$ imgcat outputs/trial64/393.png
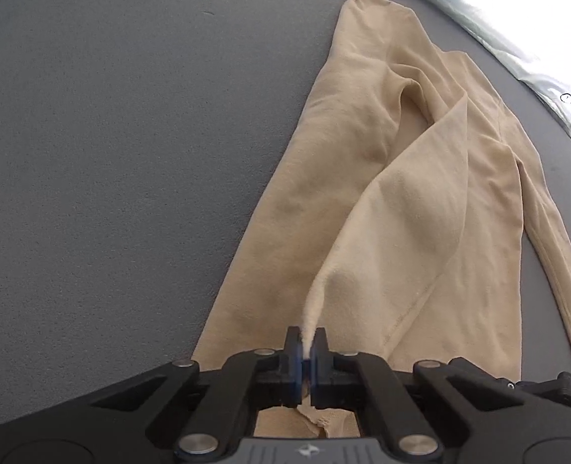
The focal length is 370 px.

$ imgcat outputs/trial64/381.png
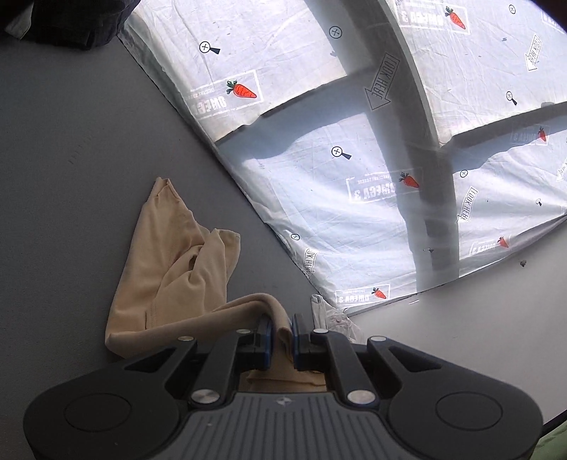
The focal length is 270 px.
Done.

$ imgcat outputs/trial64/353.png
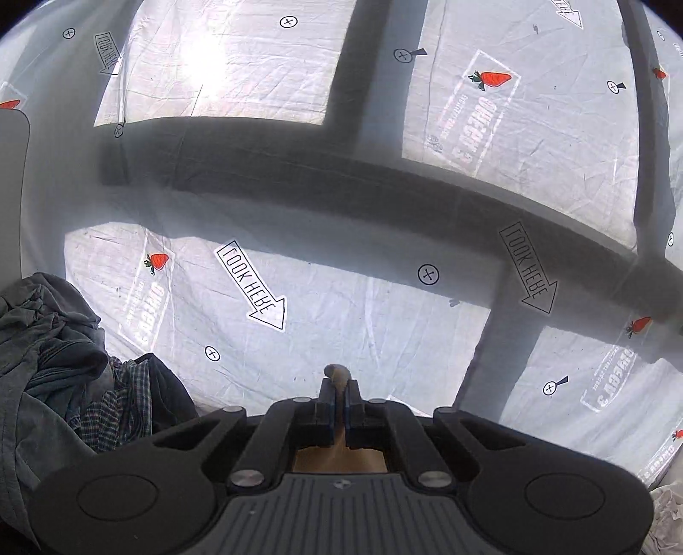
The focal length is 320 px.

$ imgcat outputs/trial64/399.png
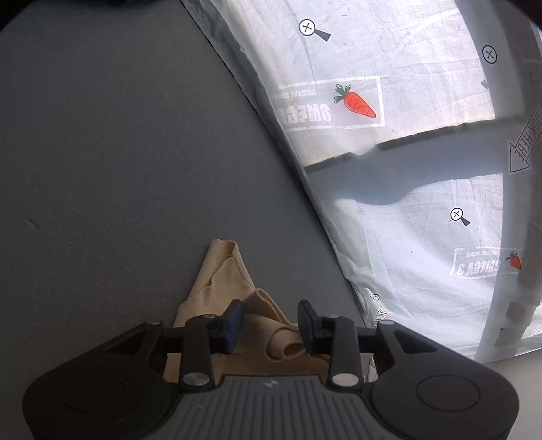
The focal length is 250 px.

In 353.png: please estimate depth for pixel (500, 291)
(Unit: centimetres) About 40.5 cm.
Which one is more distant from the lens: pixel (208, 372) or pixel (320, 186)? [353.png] Pixel (208, 372).
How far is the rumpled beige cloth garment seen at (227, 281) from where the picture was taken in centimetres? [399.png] About 22.0 cm.
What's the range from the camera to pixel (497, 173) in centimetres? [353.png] About 37.3 cm.
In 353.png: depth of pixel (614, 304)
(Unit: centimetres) About 38.3 cm.
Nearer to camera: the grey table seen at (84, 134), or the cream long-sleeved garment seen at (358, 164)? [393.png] The grey table.
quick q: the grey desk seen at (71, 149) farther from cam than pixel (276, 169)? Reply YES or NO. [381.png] NO.
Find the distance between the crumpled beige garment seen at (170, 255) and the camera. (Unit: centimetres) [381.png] About 32.8 cm.
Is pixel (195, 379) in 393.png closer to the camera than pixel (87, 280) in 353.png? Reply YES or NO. YES.
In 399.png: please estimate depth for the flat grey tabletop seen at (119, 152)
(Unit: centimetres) About 16.2 cm.
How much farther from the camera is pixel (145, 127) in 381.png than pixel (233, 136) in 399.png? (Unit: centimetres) 9.5 cm.
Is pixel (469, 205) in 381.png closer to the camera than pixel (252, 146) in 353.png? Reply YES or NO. NO.
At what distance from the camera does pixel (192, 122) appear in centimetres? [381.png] About 52.3 cm.
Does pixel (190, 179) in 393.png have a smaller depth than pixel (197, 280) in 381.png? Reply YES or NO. YES.
